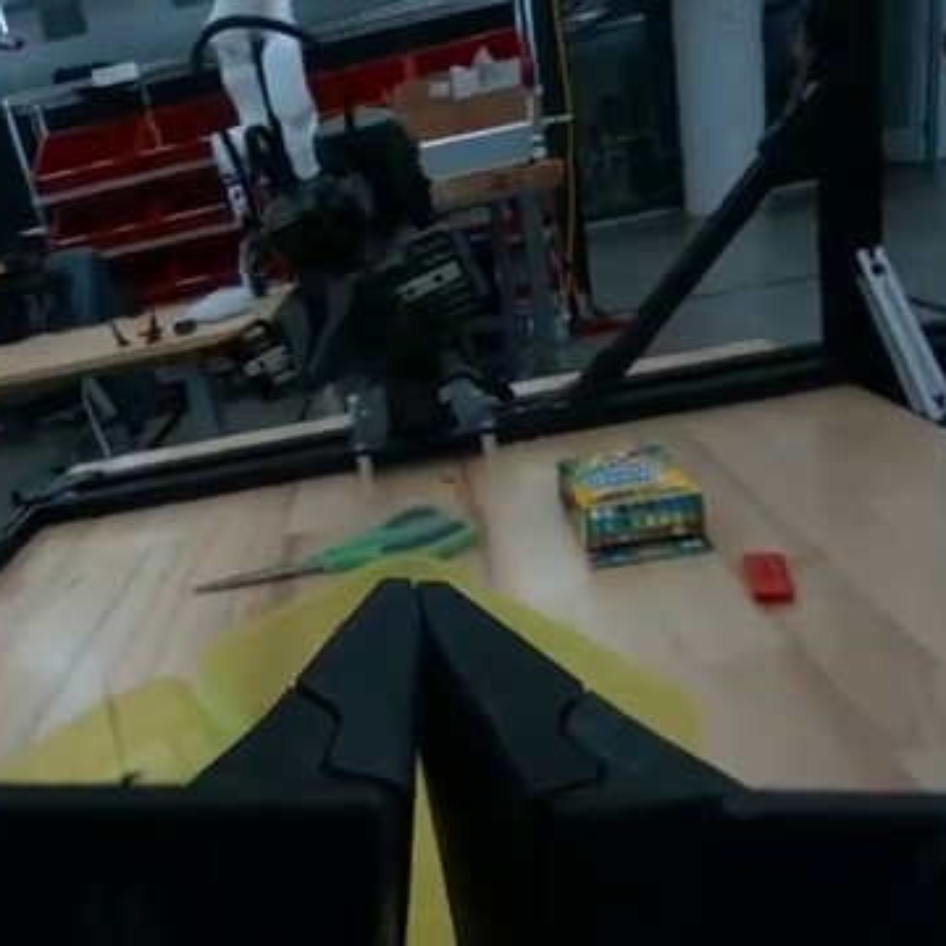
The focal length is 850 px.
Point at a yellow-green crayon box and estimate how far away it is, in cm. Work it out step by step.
Pixel: (634, 500)
Edge pixels: (572, 516), (702, 496)
Span in the image = sqrt((702 - 572)^2 + (516 - 496)^2) = 132 px
Actual span ≈ 7.7 cm
Distance = focal length * actual span / span in the image = 850 * 7.7 / 132 = 49.6 cm
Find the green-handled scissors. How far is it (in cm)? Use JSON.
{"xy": [424, 529], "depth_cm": 60.7}
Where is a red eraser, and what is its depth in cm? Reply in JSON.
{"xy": [768, 574], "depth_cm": 45.7}
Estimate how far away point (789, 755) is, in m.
0.335
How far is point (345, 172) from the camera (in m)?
0.544
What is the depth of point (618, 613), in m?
0.463
